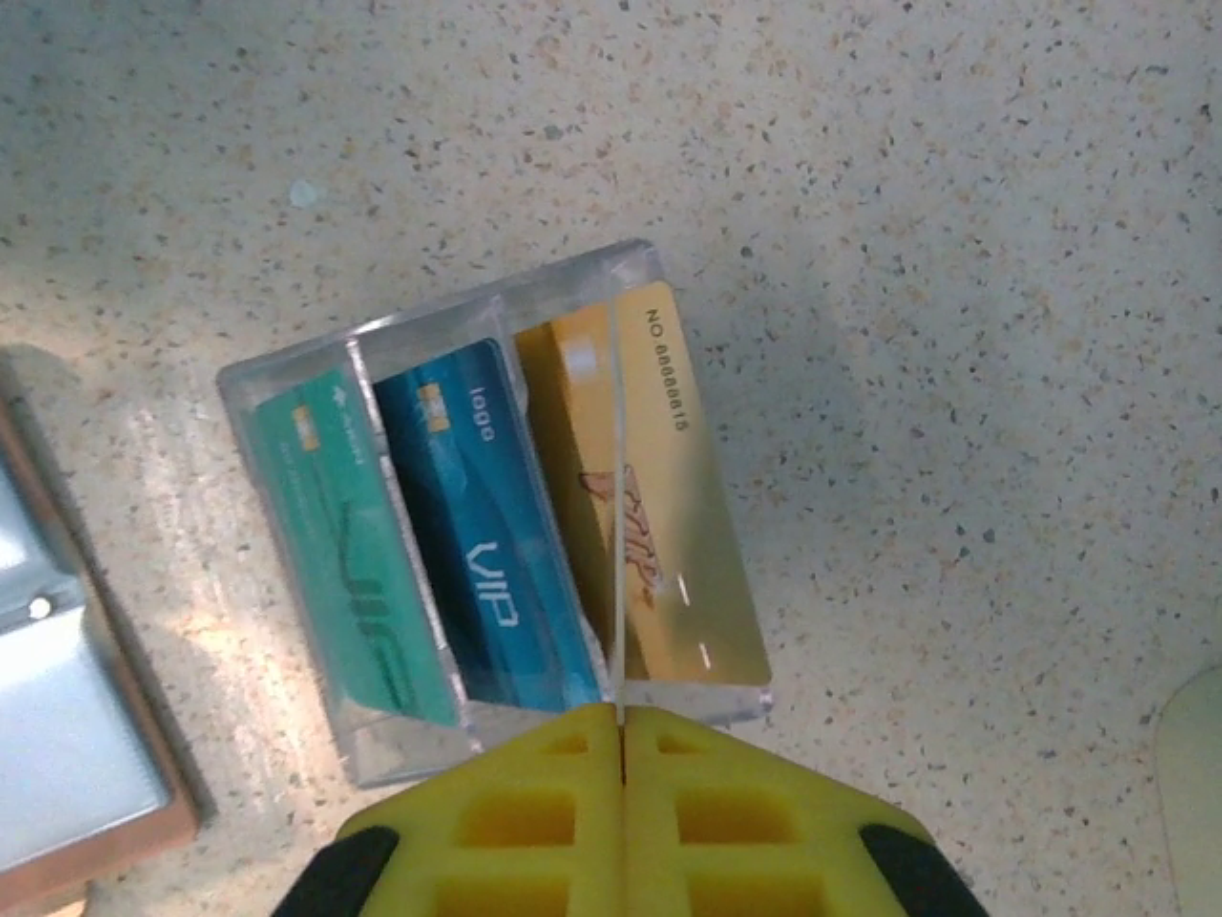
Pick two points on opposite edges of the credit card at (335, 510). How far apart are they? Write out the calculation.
True size: about 8.5 cm
Endpoints: (296, 388), (402, 713)
Size in the image = sqrt((402 - 296)^2 + (713 - 388)^2) = 342 px
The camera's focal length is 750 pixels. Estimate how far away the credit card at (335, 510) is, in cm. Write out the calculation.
Distance = focal length * true size / size in the image = 750 * 8.5 / 342 = 18.6 cm
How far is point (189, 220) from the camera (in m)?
0.205
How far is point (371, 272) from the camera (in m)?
0.208
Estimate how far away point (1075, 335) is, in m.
0.215
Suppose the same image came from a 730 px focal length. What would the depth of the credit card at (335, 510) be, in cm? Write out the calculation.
Distance = focal length * true size / size in the image = 730 * 8.5 / 342 = 18.1 cm
